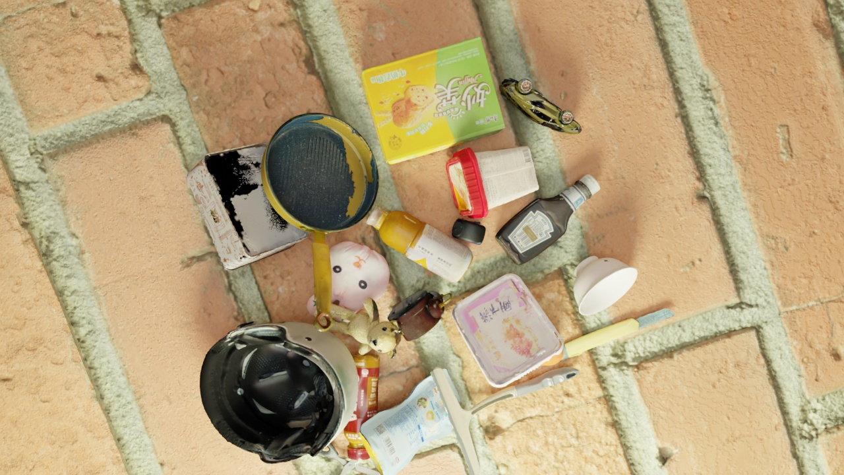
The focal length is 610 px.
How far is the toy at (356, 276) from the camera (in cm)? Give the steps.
Edges: (354, 242), (354, 311)
Actual size across the line of sight ≈ 12.1 cm
Apparent size = 311 - 242 = 69 px
Distance from the camera = focal length * actual size / apparent size = 610 * 12.1 / 69 = 107.0 cm
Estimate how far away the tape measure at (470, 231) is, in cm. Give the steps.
Edges: (452, 227), (484, 235)
Actual size across the line of sight ≈ 5.8 cm
Apparent size = sqrt((484 - 452)^2 + (235 - 227)^2) = 33 px
Distance from the camera = focal length * actual size / apparent size = 610 * 5.8 / 33 = 107.2 cm
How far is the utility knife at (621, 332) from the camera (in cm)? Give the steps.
Edges: (562, 353), (668, 309)
Actual size across the line of sight ≈ 20.4 cm
Apparent size = sqrt((668 - 562)^2 + (353 - 309)^2) = 115 px
Distance from the camera = focal length * actual size / apparent size = 610 * 20.4 / 115 = 108.2 cm
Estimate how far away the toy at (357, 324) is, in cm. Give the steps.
Edges: (331, 304), (395, 349)
Actual size across the line of sight ≈ 13.1 cm
Apparent size = sqrt((395 - 331)^2 + (349 - 304)^2) = 78 px
Distance from the camera = focal length * actual size / apparent size = 610 * 13.1 / 78 = 102.4 cm
